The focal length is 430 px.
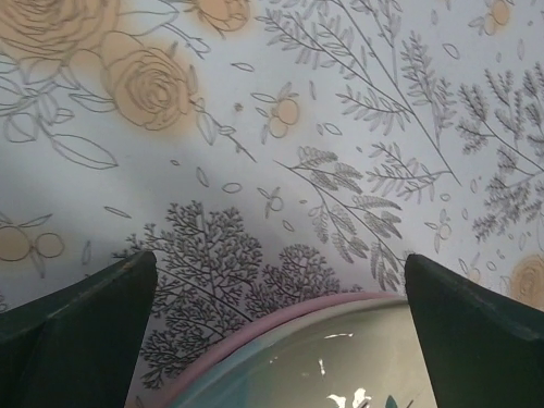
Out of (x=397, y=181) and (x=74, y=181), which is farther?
(x=397, y=181)

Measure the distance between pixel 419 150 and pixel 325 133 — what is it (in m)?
0.053

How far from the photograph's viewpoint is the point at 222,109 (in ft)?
0.518

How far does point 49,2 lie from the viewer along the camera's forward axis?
0.430ft

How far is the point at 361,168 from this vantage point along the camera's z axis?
18.8cm

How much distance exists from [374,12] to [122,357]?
16.3 centimetres

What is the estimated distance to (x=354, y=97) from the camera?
0.596ft

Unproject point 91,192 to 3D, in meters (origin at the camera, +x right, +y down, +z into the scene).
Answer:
(-0.060, -0.004, 0.143)

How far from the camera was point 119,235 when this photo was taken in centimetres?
14.8

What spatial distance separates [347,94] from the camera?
18.0 cm

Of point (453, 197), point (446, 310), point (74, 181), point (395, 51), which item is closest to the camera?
point (446, 310)

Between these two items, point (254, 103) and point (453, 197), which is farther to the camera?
point (453, 197)

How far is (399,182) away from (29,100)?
15.1 centimetres

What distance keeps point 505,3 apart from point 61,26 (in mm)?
205

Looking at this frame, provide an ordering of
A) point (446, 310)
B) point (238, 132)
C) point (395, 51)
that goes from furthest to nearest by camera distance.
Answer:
point (395, 51)
point (238, 132)
point (446, 310)

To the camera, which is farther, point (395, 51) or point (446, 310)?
point (395, 51)

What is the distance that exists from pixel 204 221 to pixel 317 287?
0.060 meters

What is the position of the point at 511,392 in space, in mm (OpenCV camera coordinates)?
(46, 36, 79)

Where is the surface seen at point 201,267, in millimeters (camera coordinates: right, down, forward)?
(-27, 24, 162)

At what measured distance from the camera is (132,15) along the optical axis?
14.1cm

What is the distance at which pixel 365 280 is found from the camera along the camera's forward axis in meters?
0.197

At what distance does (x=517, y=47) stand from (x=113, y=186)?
21.1 centimetres

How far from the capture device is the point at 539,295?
25.7cm
